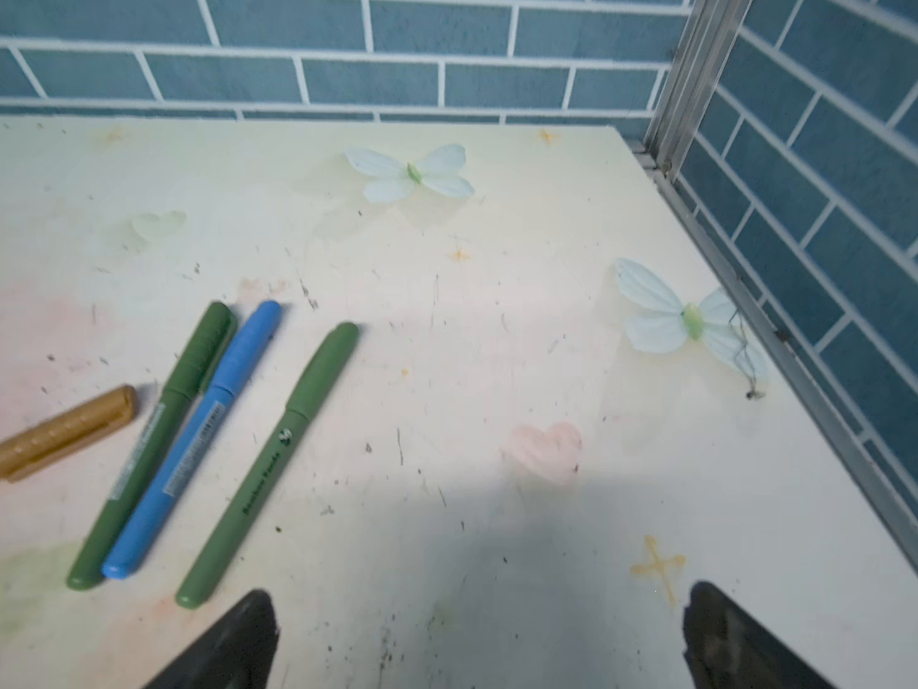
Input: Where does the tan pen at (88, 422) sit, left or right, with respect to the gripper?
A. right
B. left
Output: B.
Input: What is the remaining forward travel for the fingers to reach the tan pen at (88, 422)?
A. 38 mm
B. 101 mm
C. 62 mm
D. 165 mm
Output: B.
